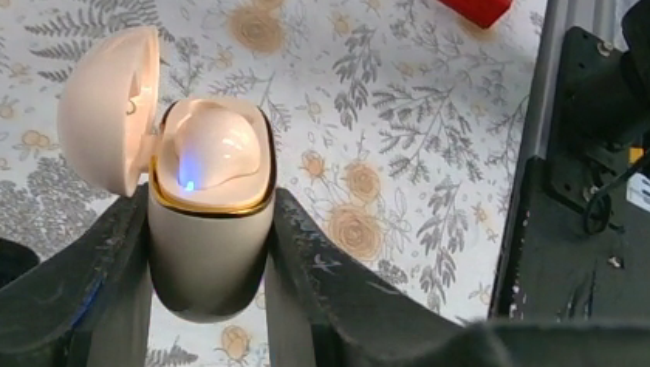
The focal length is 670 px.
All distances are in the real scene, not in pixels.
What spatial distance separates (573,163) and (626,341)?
0.574m

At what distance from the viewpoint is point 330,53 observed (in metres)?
0.530

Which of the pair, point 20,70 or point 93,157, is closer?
point 93,157

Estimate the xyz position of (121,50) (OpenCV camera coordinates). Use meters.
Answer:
(-0.036, -0.024, 0.113)

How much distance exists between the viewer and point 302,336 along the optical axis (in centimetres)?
8.3

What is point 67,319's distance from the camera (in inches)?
2.91

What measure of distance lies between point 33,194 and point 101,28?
0.443 ft

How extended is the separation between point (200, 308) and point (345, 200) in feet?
1.178

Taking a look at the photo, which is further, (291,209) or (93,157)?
(291,209)

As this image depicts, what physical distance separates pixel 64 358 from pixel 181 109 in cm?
6.1

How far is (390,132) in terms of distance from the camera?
52.3 centimetres

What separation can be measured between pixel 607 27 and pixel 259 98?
404 millimetres

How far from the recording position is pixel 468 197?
52.7cm

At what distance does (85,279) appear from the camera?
0.289 ft

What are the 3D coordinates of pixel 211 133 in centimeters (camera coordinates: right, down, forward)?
(-2.0, -0.8, 11.3)

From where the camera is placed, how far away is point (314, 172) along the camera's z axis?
0.477 meters

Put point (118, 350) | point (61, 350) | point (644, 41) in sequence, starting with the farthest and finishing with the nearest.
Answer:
point (644, 41) → point (118, 350) → point (61, 350)

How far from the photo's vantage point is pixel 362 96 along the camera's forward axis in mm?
526

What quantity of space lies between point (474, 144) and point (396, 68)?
0.086 metres

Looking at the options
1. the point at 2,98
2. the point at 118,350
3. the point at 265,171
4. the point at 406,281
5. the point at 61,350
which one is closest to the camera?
the point at 61,350

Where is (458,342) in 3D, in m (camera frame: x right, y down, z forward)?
(0.007, 0.009, 0.041)

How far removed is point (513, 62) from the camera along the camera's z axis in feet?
2.029
